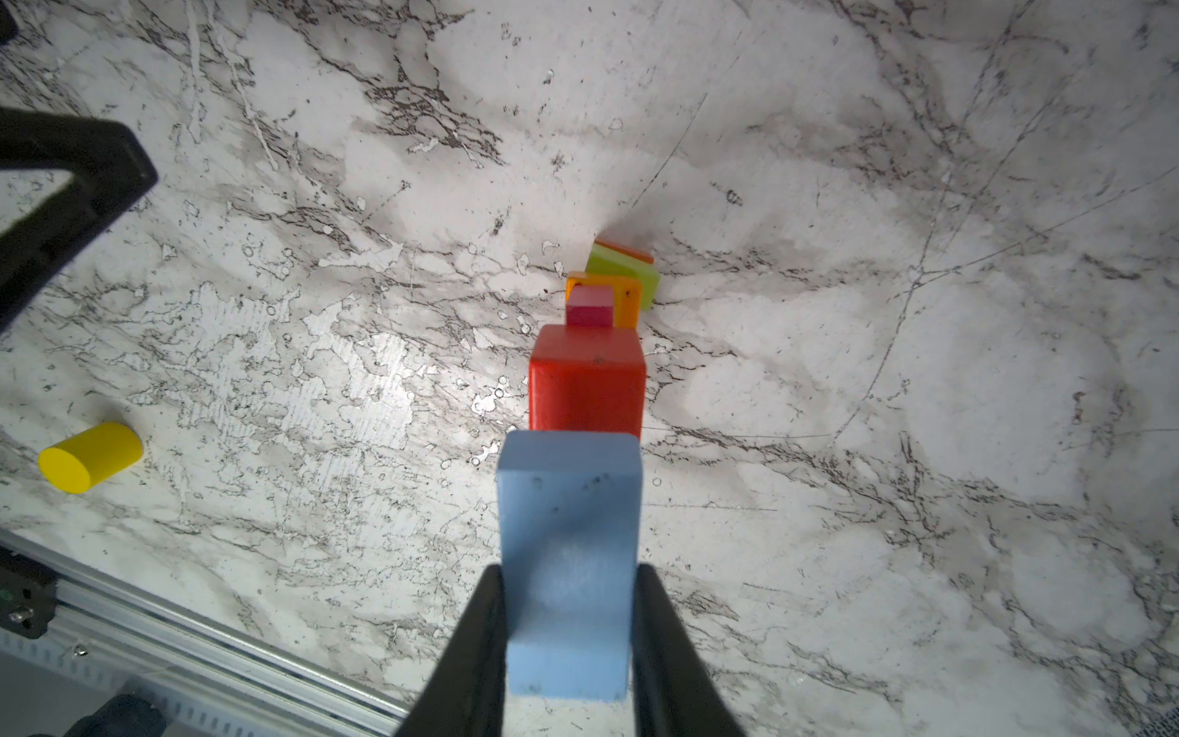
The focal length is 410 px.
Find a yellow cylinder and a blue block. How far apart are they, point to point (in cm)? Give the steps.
Yellow cylinder: at (100, 451), depth ≈ 24.8 cm
Blue block: at (567, 477), depth ≈ 7.8 cm
Difference in the image plane ≈ 28.5 cm
Depth difference = 24.8 − 7.8 = 17.0 cm
Distance = √(difference in the image plane² + depth difference²) = √(28.5² + 17.0²) = 33.2 cm
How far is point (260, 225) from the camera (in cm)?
21.6
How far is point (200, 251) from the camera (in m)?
0.223
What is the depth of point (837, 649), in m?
0.284
